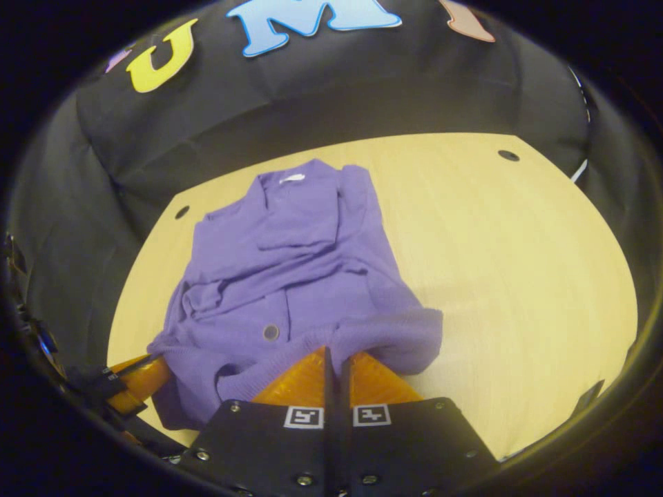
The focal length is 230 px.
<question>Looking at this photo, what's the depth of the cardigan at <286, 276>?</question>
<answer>Approx. 269 mm.</answer>
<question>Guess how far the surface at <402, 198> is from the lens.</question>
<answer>Approx. 339 mm.</answer>
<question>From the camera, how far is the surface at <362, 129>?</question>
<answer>Approx. 485 mm.</answer>
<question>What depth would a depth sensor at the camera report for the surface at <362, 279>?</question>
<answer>Approx. 251 mm.</answer>
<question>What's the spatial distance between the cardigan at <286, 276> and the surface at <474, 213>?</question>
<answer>Approx. 286 mm.</answer>
